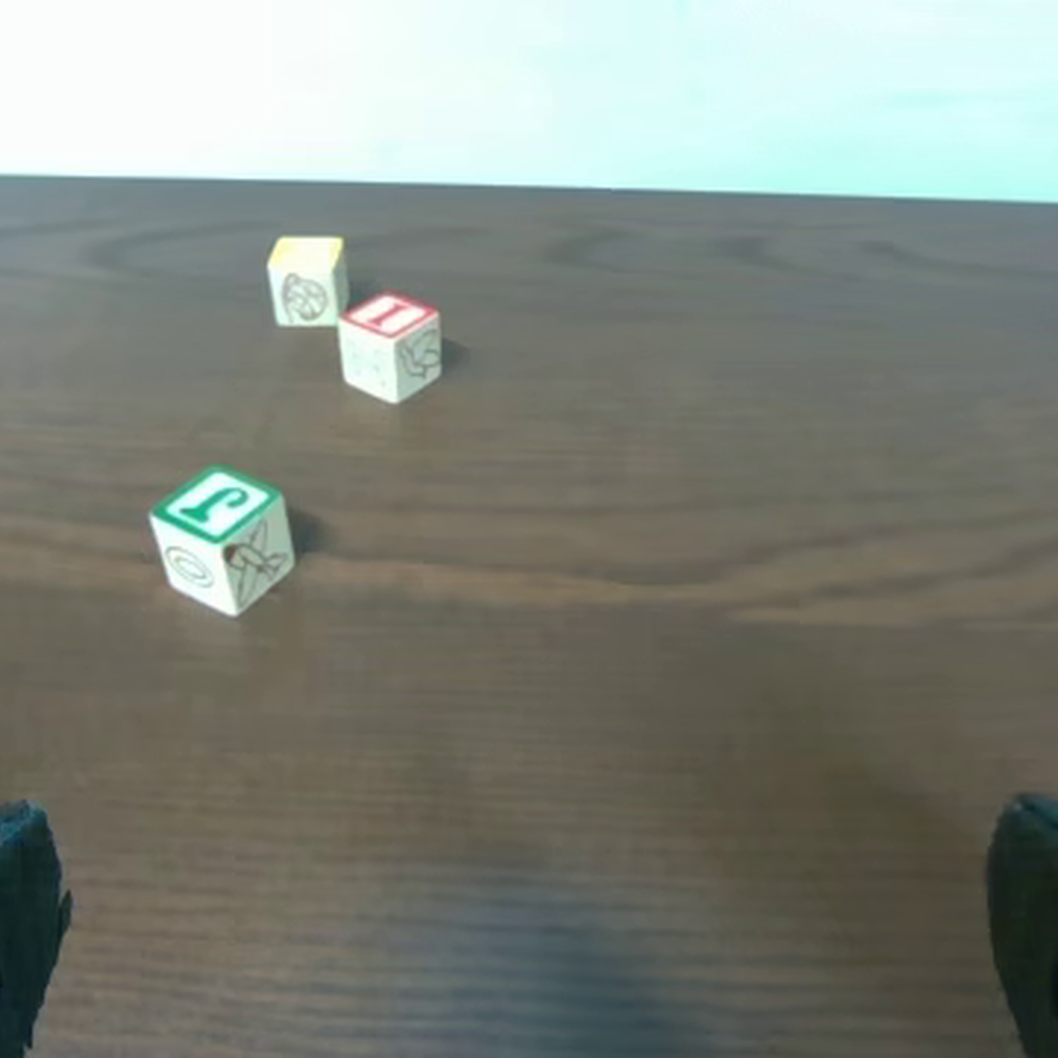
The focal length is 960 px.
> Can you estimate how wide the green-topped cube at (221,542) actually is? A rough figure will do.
Approx. 4 cm.
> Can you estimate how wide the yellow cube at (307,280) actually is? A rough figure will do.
Approx. 3 cm.
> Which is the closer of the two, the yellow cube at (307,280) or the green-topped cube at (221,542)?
The green-topped cube.
